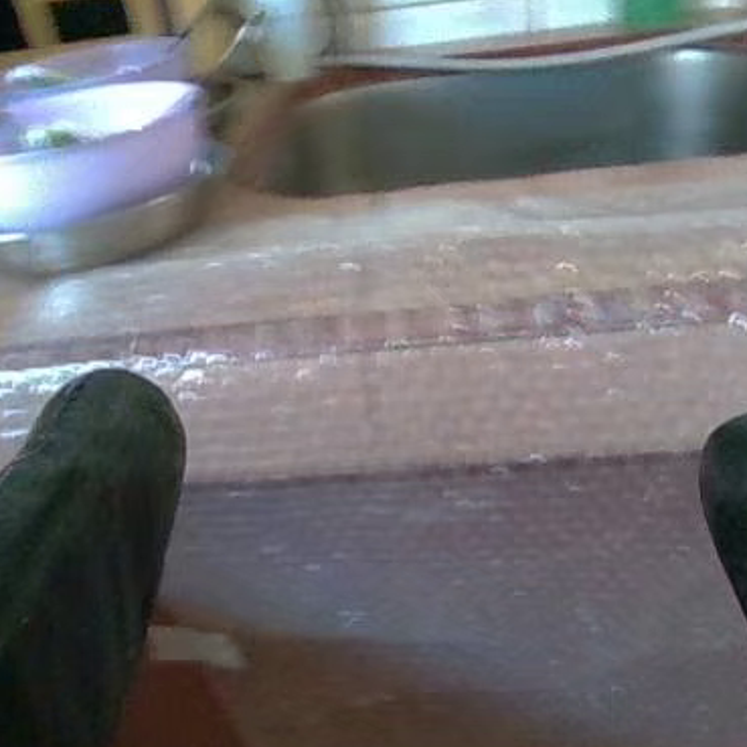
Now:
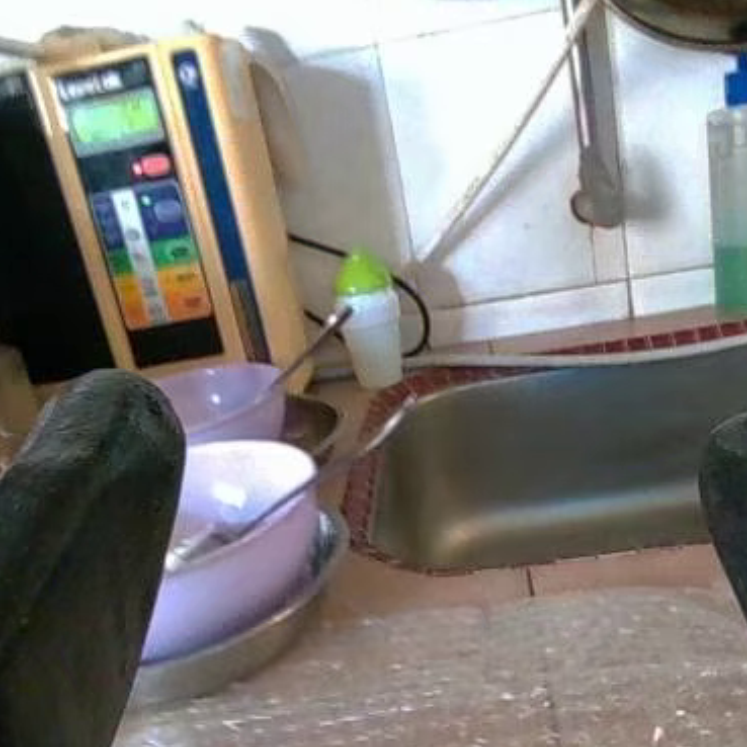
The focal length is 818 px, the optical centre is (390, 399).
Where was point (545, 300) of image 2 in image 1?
[455, 9]
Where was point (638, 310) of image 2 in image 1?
[538, 22]
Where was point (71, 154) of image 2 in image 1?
out of view
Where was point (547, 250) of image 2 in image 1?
out of view
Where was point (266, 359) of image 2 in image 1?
[176, 40]
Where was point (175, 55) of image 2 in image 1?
out of view
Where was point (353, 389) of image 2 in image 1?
[259, 83]
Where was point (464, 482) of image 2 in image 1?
[366, 179]
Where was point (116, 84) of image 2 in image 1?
out of view
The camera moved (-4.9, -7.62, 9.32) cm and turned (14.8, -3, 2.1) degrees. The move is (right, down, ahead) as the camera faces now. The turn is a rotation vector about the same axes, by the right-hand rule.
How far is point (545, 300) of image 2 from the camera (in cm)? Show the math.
Same point in image 1: (455, 9)
Lens distortion: small
With the camera's turn undone = (455, 9) rotated by (-14.8, 3, -2.1) degrees = (482, 241)
Shift in x = 482 - 545 = -63 px
Pixels from centre = 482 - 390 = 92 px
Depth = (focal length * move right - pixels from centre * move ahead) / shift = (818 * (-4.9) - 92 * 9.32) / (-63) = (-4008.2 - 857.44) / (-63) = -4865.64 / (-63) = 77.2 cm
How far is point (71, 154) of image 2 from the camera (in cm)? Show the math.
Same point in image 1: out of view, so can't triangulate
Depth by eye: about 58.6 cm
